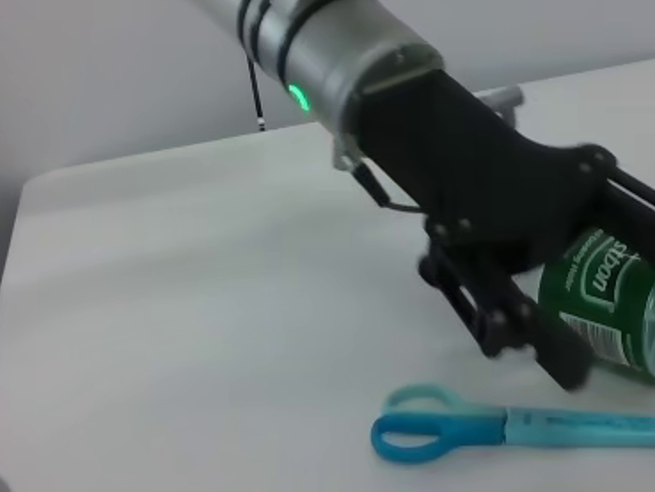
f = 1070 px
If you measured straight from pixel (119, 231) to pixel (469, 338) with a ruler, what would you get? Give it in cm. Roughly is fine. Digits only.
29
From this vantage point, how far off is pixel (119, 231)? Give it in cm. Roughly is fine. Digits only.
72
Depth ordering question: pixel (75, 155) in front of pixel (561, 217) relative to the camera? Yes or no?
no
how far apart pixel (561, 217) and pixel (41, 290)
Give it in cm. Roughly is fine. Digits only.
36
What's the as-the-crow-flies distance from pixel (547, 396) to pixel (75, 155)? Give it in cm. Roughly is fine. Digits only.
53
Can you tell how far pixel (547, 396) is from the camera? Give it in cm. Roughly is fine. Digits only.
46
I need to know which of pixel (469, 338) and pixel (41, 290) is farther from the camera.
pixel (41, 290)
